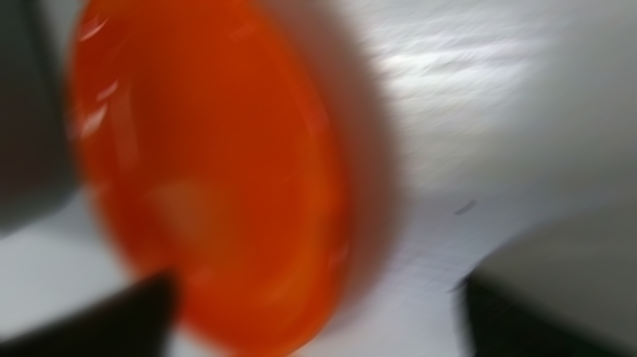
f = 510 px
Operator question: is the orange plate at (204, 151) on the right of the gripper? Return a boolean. False
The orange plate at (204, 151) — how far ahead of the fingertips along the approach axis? 2.4 in.
